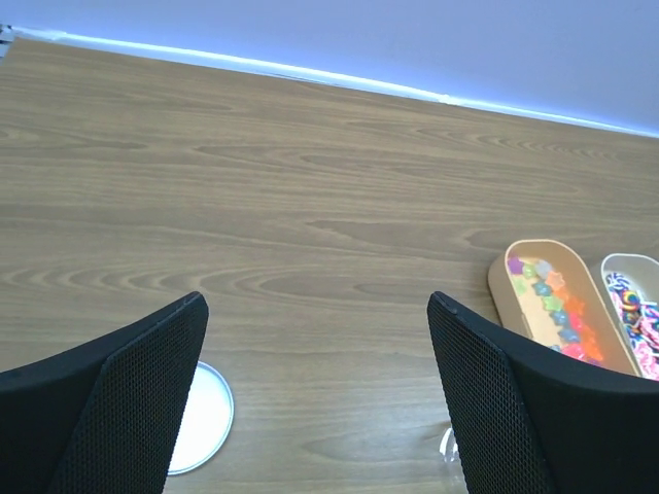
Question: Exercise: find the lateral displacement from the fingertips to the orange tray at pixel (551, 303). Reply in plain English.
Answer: The sideways correction needed to align the end effector with the orange tray is 251 mm to the right.

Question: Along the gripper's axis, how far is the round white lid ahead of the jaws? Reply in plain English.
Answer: The forward offset of the round white lid from the gripper's fingertips along the approach axis is 24 mm.

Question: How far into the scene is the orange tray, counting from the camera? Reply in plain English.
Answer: The camera sees the orange tray at a depth of 446 mm.

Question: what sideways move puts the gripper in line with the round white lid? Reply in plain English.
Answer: The side offset from the fingertips to the round white lid works out to 100 mm to the left.

